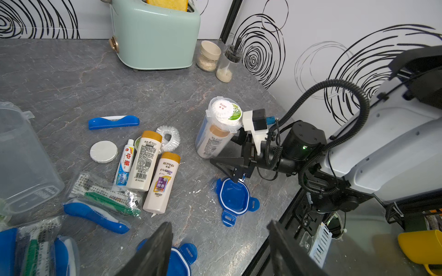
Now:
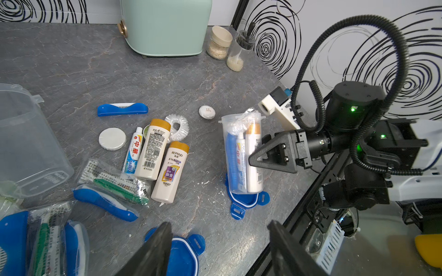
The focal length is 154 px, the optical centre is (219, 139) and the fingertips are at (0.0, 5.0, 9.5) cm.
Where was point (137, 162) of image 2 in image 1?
[128, 174]
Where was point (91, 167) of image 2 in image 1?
[82, 181]
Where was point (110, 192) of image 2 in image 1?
[101, 205]
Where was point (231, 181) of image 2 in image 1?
[222, 188]
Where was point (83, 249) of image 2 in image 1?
[73, 264]
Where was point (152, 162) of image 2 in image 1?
[143, 173]
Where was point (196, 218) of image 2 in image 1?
[188, 227]
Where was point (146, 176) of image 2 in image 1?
[138, 187]
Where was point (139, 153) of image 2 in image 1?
[131, 165]
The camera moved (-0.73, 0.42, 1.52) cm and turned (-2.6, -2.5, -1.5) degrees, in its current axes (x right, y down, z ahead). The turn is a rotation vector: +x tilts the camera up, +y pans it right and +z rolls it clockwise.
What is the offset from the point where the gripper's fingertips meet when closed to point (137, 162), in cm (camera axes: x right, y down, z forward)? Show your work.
In image 1: (128, 174)
Lens distortion: small
Without the rotation = (128, 174) rotated by (2.6, 2.5, 1.5) degrees = (137, 164)
Disparity in y = 164 − 162 = 2 px, too small to triangulate
Estimated depth ≈ 30.2 cm
Right of the camera ≈ -16.1 cm
Down from the camera ≈ 4.2 cm
From the fingertips = (right, down, depth) − fingertips = (-16.1, 4.2, 30.2) − (0.0, 5.0, 9.5) = (-16.1, -0.8, 20.7) cm
Would closing now pinch that exact spot? no
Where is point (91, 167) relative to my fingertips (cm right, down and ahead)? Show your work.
In image 1: (82, 181)
Lens distortion: small
Without the rotation = (82, 181) rotated by (2.6, 2.5, 1.5) degrees = (94, 169)
Disparity in x = 94 − 91 = 3 px, too small to triangulate
Estimated depth ≈ 25.2 cm
Right of the camera ≈ -20.9 cm
Down from the camera ≈ 4.3 cm
From the fingertips = (right, down, depth) − fingertips = (-20.9, 4.3, 25.2) − (0.0, 5.0, 9.5) = (-20.9, -0.7, 15.7) cm
Would closing now pinch that exact spot? no
